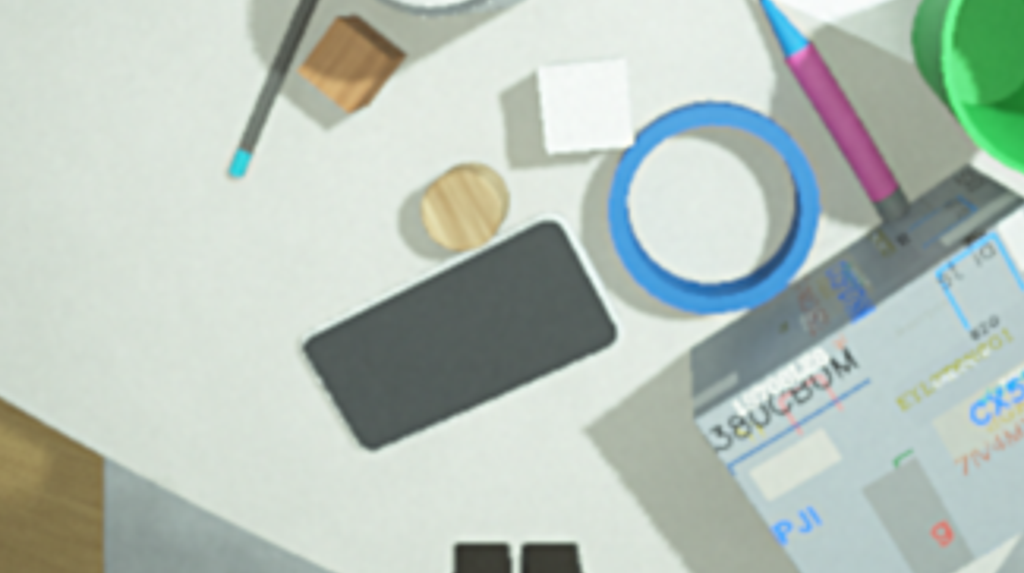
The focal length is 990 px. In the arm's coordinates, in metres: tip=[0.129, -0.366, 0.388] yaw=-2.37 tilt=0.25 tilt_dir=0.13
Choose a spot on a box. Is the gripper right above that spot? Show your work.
Box: at (915, 398)
Going straight down, the gripper lands at: (613, 189)
Gap right in the image ~ 0.128 m
Gap up in the image ~ -0.063 m
Image right, in the arm's axes = (cos(yaw), sin(yaw)) = (cos(-2.37), sin(-2.37)) = (-0.717, -0.697)
Image up, in the arm's axes = (-sin(yaw), cos(yaw)) = (0.697, -0.717)
Move = gap right * image right + gap up * image up = 0.128 * (-0.717, -0.697) + (-0.063) * (0.697, -0.717) = (-0.136, -0.044) m
Target = tip + move = (0.129, -0.366) + (-0.136, -0.044) = (-0.007, -0.410) m
Distance to move = sqrt((-0.136)**2 + (-0.044)**2) = 0.143 m
Lined up (within 0.02 m)? 0.143 >= 0.02, so no
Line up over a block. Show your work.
Block: at (587, 102)
Going straight down, the gripper lands at: (613, 189)
Gap right in the image ~ -0.012 m
Gap up in the image ~ 0.038 m
Image right, in the arm's axes = (cos(yaw), sin(yaw)) = (cos(-2.37), sin(-2.37)) = (-0.717, -0.697)
Image up, in the arm's axes = (-sin(yaw), cos(yaw)) = (0.697, -0.717)
Move = gap right * image right + gap up * image up = -0.012 * (-0.717, -0.697) + 0.038 * (0.697, -0.717) = (0.035, -0.019) m
Target = tip + move = (0.129, -0.366) + (0.035, -0.019) = (0.164, -0.385) m
Distance to move = sqrt(0.035**2 + (-0.019)**2) = 0.040 m
Already lined up (within 0.02 m)? 0.040 >= 0.02, so no
